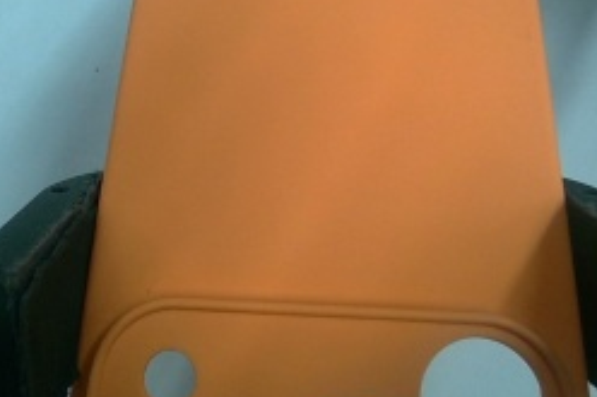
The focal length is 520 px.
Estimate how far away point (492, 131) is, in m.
0.08
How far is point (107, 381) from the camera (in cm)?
7.1
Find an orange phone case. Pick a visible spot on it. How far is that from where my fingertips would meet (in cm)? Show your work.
Where the fingertips would meet: pixel (314, 203), depth: about 11.4 cm
Orange phone case: pixel (330, 229), depth: about 7.6 cm
Forward = object depth - fingertip depth = 7.6 - 11.4 = -3.8 cm
Right of the fingertips: about -0.1 cm
Down from the fingertips: about 0.1 cm
Total distance = sqrt(forward^2 + right^2 + down^2) = sqrt((-3.8)^2 + (-0.1)^2 + 0.1^2) = 3.8 cm
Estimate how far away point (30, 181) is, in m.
0.17
